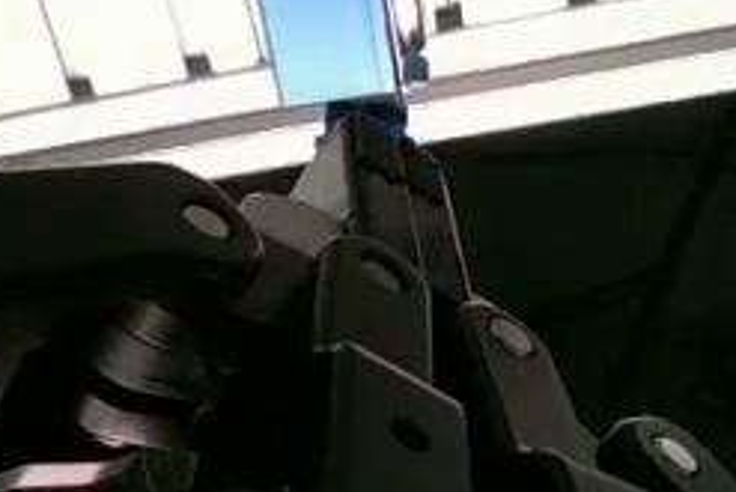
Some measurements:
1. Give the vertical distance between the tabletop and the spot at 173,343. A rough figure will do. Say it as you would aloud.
Two hundred fifty-eight millimetres
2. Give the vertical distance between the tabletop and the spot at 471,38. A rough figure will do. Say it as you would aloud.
Zero millimetres
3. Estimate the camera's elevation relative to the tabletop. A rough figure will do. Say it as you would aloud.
Three hundred forty-seven millimetres
